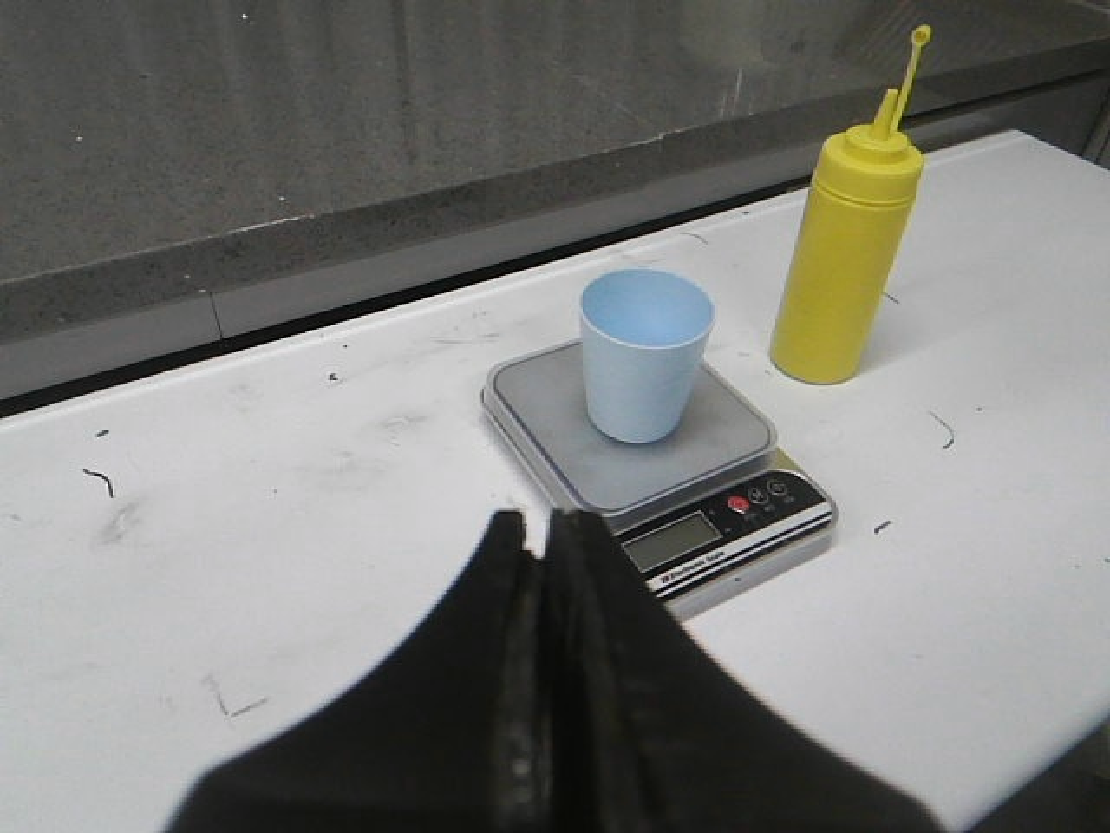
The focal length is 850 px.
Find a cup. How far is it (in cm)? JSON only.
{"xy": [646, 316], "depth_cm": 50.7}
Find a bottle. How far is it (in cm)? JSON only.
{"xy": [869, 165], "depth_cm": 50.9}
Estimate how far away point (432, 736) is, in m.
0.065
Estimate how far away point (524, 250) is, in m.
0.714
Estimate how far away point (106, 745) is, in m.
0.392
